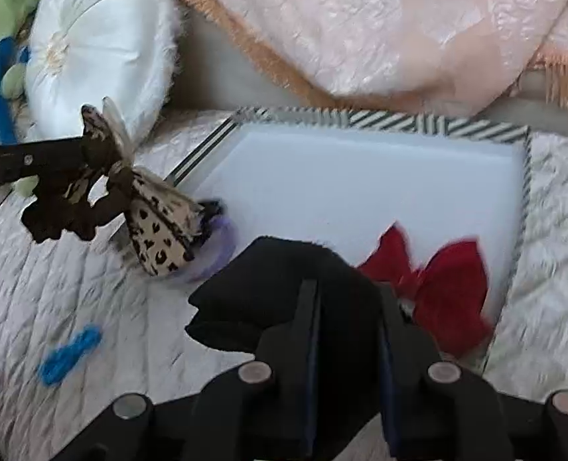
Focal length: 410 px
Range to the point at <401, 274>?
~25.6 cm
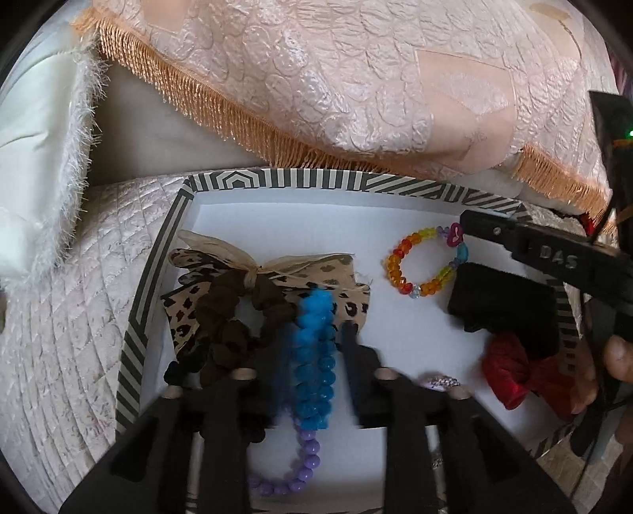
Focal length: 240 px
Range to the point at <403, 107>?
~15.8 cm
